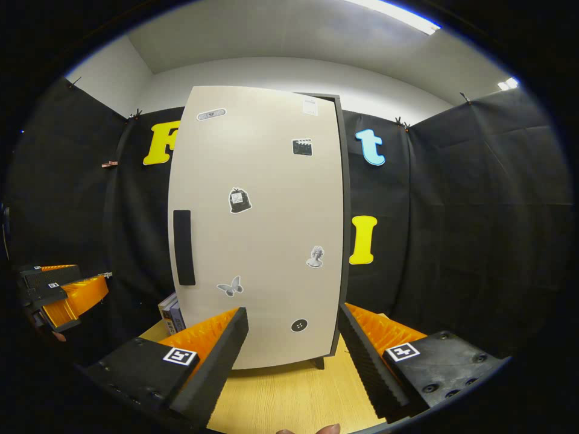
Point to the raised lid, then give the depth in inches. I can't find the raised lid in this picture.
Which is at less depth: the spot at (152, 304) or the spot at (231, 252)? The spot at (231, 252)
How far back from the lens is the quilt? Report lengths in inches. I can't spot any quilt.
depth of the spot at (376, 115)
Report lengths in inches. 37.2 inches
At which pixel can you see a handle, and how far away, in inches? (184, 247), 10.1 inches
